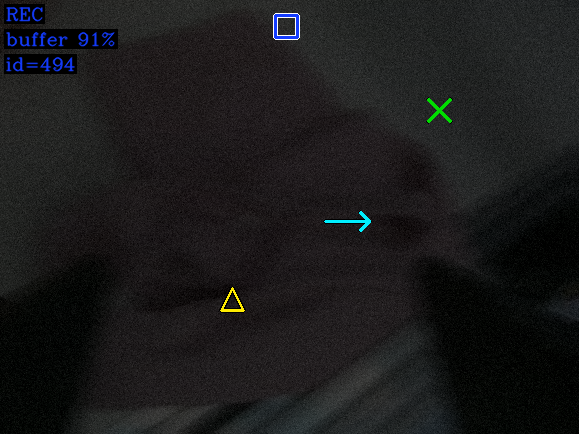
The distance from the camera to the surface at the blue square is 45.7 cm.
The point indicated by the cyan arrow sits 41.1 cm from the camera.
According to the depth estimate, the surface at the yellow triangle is 34.3 cm from the camera.
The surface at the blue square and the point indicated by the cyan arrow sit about 18.6 cm from each other.
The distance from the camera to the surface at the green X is 52.1 cm.
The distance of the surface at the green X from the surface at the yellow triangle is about 30.0 cm.
